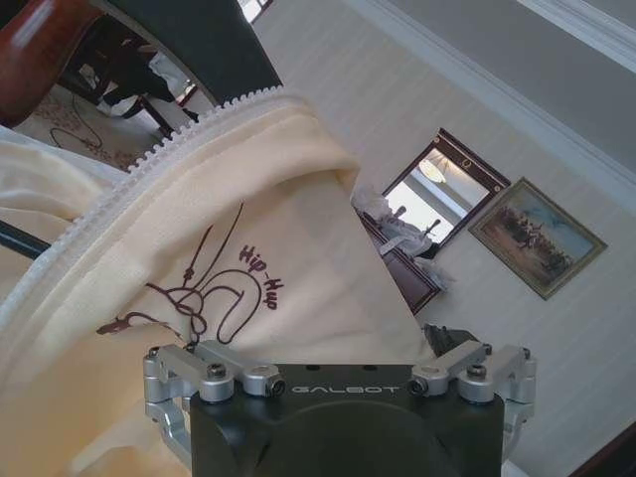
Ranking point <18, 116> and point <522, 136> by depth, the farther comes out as point <522, 136>.
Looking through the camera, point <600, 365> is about 2.88 m away.
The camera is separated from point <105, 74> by 3.31 m.
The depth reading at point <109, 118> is 3.26 m.
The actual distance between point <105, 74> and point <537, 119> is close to 3.67 m.
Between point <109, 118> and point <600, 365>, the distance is 4.35 m.
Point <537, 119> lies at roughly 3.21 m from the camera.
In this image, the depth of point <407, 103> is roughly 3.56 m.
